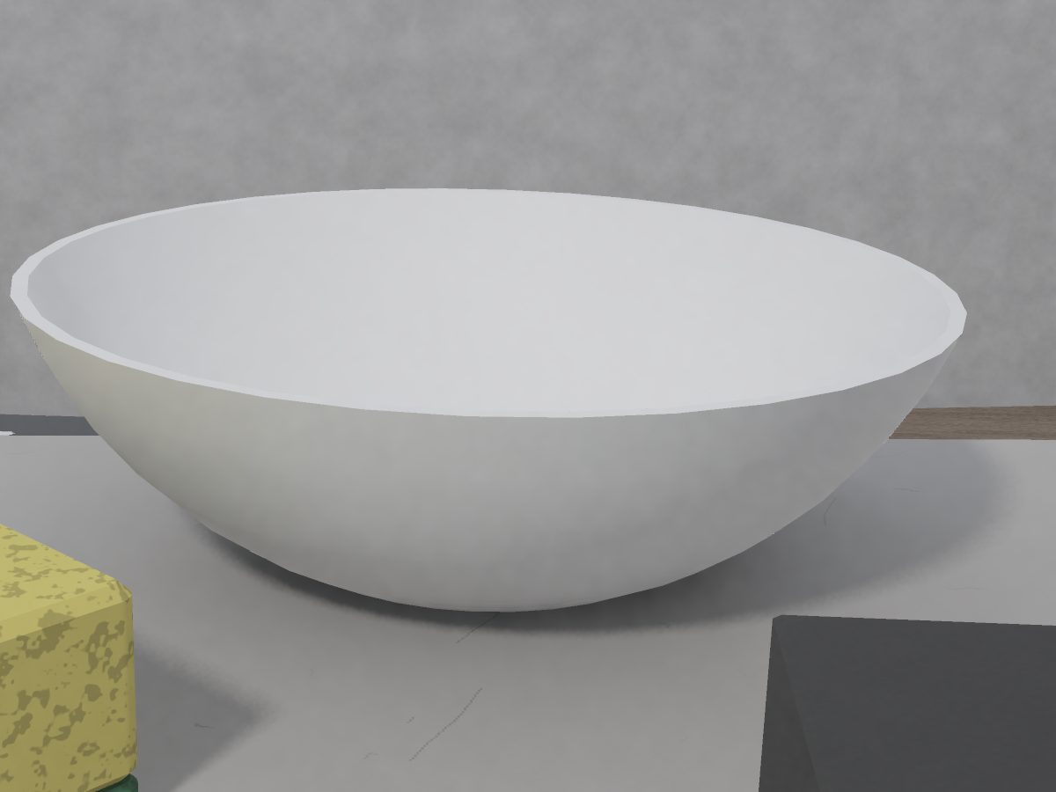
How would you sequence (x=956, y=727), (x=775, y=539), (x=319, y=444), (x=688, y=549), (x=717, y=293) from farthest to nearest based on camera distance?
(x=717, y=293) > (x=775, y=539) > (x=688, y=549) > (x=319, y=444) > (x=956, y=727)

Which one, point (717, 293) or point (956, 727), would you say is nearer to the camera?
point (956, 727)

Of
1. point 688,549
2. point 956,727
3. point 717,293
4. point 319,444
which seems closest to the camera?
point 956,727

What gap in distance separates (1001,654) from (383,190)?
0.934 feet

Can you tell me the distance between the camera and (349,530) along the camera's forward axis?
294 mm

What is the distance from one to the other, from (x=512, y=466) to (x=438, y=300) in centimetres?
16.4

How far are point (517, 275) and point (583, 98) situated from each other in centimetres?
231.7

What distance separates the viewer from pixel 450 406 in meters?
0.423

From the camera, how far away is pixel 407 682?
0.305m

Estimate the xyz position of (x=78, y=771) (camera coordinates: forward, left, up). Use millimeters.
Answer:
(249, 62, -52)

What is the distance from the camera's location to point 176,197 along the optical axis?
2.655 meters

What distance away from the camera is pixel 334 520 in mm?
293

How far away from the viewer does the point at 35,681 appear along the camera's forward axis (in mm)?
240

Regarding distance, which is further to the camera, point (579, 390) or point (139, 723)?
point (579, 390)

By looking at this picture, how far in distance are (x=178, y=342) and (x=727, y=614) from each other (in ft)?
0.454

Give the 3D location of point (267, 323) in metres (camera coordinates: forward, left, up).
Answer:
(0.416, 0.060, 0.017)

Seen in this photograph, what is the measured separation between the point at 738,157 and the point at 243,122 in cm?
75.9

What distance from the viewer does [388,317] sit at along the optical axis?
43.2 centimetres

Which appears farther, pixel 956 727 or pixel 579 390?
pixel 579 390

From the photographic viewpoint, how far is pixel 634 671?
31.2 centimetres

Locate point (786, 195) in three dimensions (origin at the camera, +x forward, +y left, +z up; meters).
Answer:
(2.819, -0.405, 0.314)

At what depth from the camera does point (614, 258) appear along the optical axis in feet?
1.433

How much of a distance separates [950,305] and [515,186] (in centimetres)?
241.3
